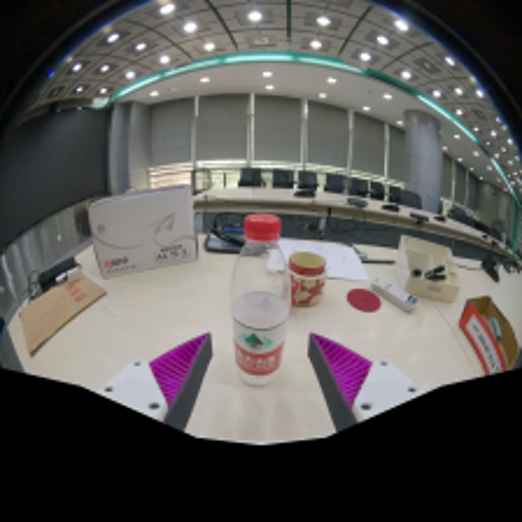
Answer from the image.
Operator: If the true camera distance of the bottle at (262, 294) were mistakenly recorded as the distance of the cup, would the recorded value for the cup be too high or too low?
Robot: too low
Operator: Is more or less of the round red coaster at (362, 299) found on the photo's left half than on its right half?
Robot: less
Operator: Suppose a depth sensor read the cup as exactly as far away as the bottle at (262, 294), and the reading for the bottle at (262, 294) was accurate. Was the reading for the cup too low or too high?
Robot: too low
